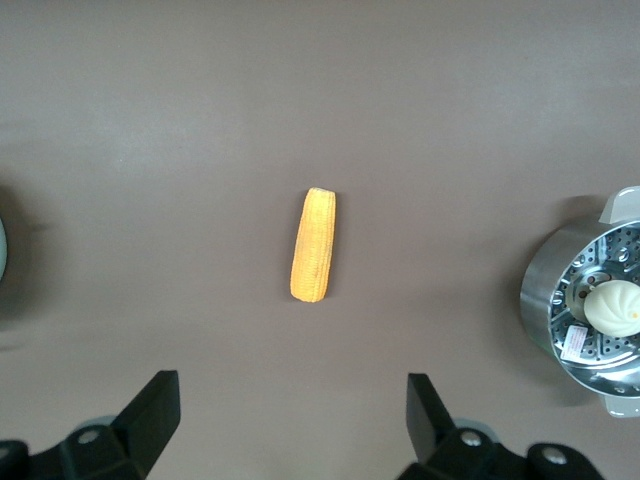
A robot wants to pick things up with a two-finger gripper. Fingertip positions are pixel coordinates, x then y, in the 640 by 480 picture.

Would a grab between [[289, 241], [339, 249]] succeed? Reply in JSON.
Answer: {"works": true}

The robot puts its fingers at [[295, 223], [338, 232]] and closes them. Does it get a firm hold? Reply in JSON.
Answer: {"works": true}

